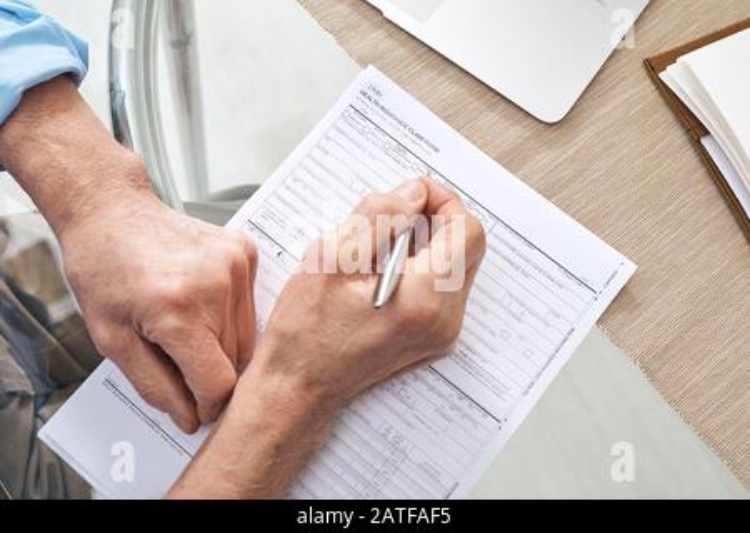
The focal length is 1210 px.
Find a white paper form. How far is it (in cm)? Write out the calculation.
Location: (422, 402)
Endpoints: (87, 477), (572, 222)
Apparent span = √((572 − 87)² + (477 − 222)²) = 548 px
True span ≈ 30.7 cm
Distance = focal length × true span / apparent span = 1210 × 30.7 / 548 = 67.8 cm
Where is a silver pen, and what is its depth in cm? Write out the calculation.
Location: (392, 270)
Endpoints: (377, 308), (409, 229)
Apparent span = √((409 − 377)² + (308 − 229)²) = 85 px
True span ≈ 4.5 cm
Distance = focal length × true span / apparent span = 1210 × 4.5 / 85 = 64.1 cm
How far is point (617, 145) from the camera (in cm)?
70.4
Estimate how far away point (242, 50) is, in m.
0.741
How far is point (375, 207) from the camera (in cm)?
65.4
